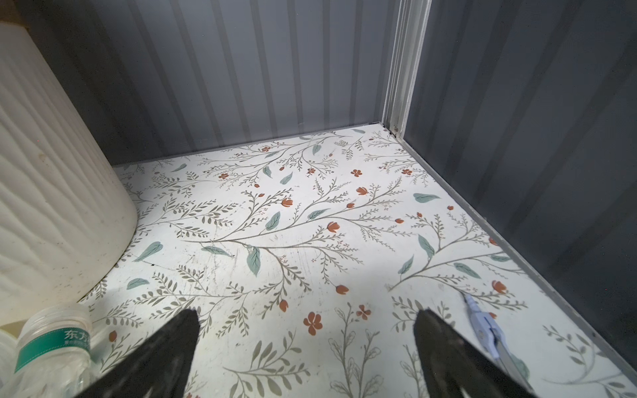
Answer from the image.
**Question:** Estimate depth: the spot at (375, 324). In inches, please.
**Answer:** Somewhere near 7.5 in.

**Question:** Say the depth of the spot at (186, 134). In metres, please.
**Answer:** Maybe 0.442 m.

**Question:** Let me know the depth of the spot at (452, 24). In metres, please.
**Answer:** It's about 0.316 m away.

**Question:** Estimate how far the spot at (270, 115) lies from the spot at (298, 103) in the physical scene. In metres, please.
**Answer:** Looks like 0.060 m.

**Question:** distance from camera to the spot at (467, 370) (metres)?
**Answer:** Looks like 0.065 m.

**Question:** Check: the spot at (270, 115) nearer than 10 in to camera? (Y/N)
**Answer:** N

